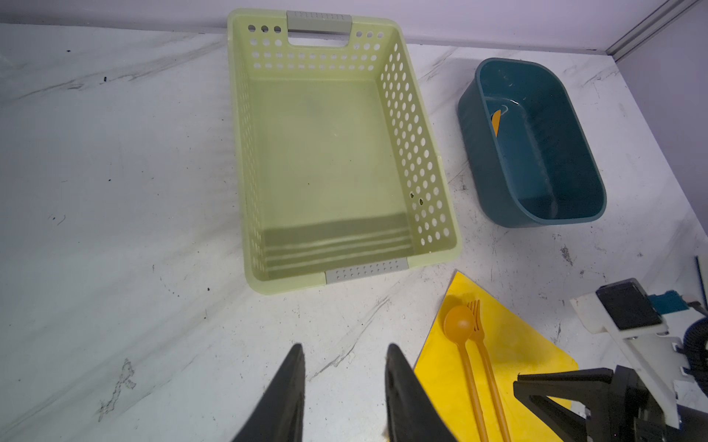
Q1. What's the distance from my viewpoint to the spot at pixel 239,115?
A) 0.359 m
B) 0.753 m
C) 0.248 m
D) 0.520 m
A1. C

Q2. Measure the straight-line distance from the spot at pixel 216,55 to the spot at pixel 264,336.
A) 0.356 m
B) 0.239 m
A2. A

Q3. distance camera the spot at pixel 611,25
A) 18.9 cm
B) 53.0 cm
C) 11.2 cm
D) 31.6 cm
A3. B

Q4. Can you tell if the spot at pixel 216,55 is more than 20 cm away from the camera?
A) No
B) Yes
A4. B

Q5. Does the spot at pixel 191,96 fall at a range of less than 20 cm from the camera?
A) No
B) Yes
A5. A

